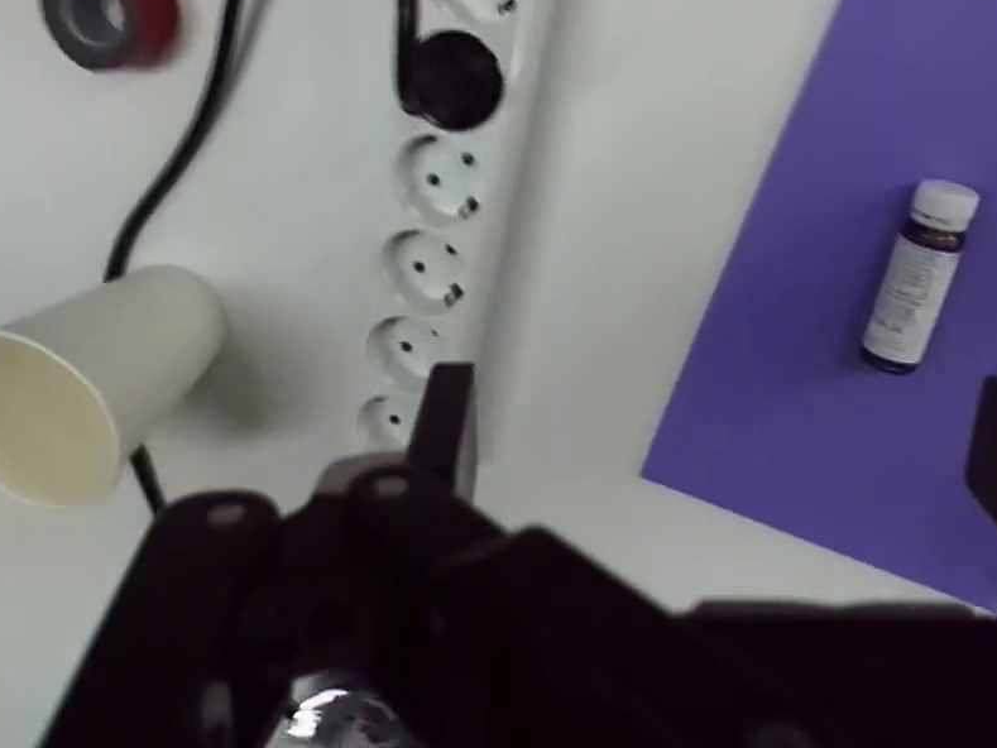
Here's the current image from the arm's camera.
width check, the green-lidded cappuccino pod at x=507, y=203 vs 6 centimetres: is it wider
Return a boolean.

This image doesn't seem to have a green-lidded cappuccino pod in it.

